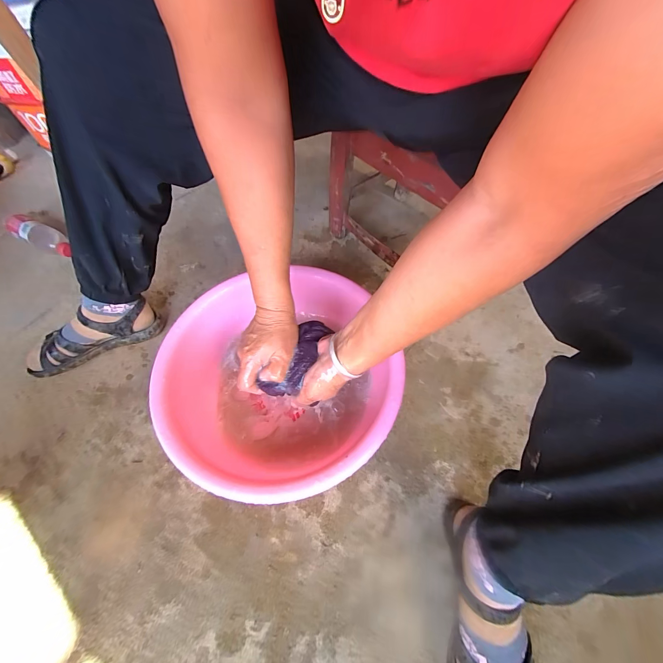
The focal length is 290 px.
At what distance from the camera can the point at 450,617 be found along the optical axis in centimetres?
37.8

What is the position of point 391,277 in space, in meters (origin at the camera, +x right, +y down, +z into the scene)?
(0.059, -0.052, 0.284)

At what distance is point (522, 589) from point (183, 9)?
526 millimetres

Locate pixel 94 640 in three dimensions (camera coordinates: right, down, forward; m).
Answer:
(-0.300, 0.391, 0.369)

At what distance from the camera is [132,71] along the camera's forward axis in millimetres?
332

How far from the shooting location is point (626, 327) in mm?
152

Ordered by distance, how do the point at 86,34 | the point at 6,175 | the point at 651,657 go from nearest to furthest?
1. the point at 86,34
2. the point at 651,657
3. the point at 6,175

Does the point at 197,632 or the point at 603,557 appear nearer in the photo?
the point at 603,557

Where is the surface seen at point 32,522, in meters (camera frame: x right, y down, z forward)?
(-0.443, 0.283, 0.432)

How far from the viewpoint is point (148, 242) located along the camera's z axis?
48.5 cm

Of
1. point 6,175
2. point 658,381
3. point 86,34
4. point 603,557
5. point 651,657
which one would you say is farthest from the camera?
point 6,175

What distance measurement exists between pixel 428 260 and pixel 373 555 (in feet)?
1.35

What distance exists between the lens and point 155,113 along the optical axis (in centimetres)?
35.8

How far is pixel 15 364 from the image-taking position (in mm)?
563

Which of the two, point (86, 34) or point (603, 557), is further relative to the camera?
point (86, 34)

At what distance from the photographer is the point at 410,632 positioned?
37.3 centimetres

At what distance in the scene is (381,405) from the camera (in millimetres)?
409

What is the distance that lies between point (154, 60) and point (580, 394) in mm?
523

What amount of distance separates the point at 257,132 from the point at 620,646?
72.3cm

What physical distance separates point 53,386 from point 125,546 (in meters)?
0.33

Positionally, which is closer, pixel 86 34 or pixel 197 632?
pixel 86 34

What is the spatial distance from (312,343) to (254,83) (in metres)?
0.28

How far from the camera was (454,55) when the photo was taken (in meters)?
0.17
